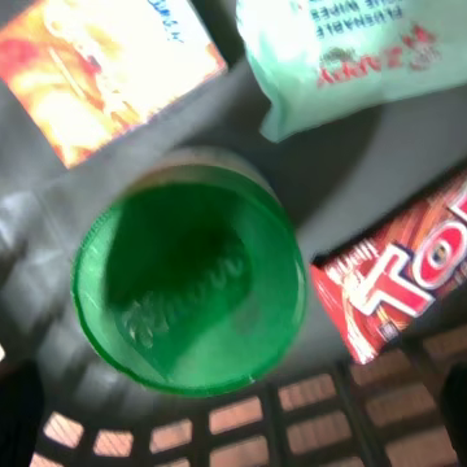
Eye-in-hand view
Q: Which side of the green packet at (347, 56) needs a block so the green lid can't slide sideways into it, right or left, from the camera's view?
A: left
Q: If a box is put right beside the green packet at (347, 56) on its left-hand side in the picture, is it horizontally closer to the green lid than the green packet at (347, 56) is?
A: yes
Q: Taking the top-left corner as the origin, which would have the minimum y pixel coordinate, the green lid or the green packet at (347, 56)?
A: the green packet
Q: With a gradient filter shading the lower part of the frame, which of the green packet at (347, 56) or the green lid receives heavier shading?
A: the green lid
